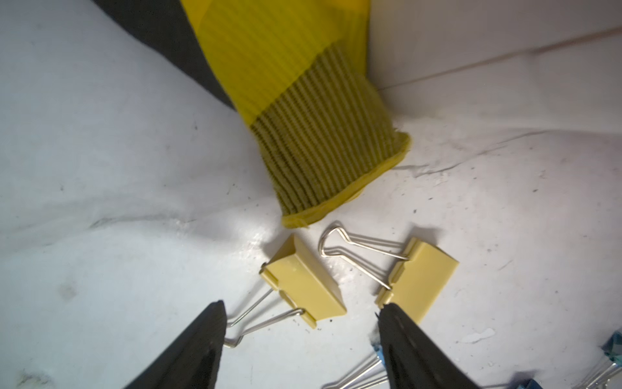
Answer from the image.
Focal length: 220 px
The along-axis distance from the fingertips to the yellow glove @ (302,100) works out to 25 mm.
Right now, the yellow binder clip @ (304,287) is 28 mm from the gripper tips.
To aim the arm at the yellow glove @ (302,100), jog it 1 mm to the left and 80 mm up.
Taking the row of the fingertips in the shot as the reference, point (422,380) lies below it.
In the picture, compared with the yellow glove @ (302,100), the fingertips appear lower.
